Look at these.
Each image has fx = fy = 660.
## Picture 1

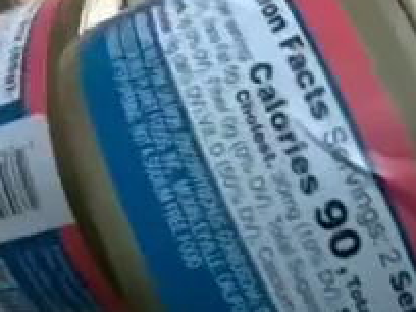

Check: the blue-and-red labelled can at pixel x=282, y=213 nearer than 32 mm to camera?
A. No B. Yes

A

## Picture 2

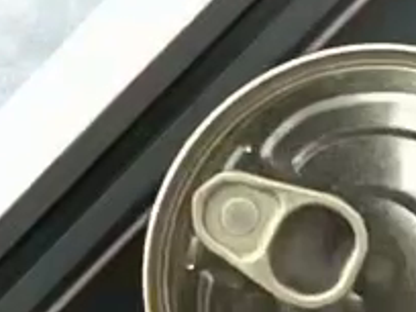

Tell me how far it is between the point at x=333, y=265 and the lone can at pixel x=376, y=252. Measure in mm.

9 mm

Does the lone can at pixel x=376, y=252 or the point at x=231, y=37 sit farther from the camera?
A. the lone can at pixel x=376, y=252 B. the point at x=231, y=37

B

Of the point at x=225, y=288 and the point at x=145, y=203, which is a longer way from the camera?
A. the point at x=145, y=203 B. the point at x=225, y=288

A

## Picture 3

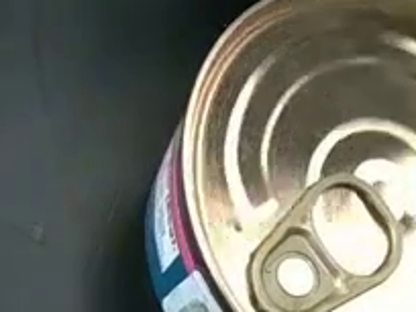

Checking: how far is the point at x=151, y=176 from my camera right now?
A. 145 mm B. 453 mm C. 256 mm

A

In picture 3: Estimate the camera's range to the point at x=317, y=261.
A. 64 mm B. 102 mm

B

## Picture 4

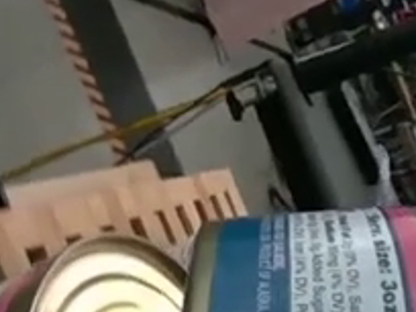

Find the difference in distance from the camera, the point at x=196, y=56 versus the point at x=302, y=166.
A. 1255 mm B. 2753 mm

B

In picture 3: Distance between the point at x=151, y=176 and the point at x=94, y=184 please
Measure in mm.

12 mm

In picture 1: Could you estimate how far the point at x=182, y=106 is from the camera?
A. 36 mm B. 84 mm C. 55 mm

B

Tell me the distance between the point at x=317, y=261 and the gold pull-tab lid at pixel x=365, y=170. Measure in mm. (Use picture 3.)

21 mm

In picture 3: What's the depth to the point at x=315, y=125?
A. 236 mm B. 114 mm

B

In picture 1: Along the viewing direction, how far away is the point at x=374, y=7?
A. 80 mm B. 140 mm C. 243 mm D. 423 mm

A

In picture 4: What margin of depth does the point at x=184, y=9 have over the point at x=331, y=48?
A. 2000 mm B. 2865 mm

B

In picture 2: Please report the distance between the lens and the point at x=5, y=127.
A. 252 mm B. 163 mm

B

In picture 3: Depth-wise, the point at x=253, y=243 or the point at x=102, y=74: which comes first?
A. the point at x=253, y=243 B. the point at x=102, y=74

A

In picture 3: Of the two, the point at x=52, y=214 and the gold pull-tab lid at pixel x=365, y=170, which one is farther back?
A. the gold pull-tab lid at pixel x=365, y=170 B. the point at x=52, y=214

B

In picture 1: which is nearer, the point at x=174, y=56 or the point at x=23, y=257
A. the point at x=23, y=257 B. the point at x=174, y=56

B

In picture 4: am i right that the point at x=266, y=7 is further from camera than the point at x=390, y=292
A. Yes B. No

A

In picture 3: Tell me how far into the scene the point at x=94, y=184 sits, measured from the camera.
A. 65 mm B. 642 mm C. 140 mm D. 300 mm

C

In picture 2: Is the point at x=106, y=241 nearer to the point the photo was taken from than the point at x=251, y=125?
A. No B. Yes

A

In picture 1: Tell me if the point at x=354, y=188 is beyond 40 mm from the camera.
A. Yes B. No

A

